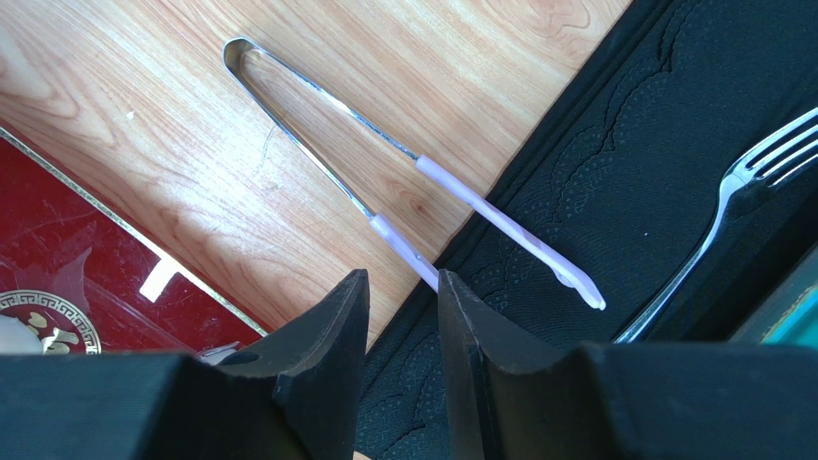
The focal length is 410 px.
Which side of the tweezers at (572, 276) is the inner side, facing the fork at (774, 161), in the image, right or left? Right.
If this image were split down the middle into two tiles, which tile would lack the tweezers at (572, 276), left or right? Left.
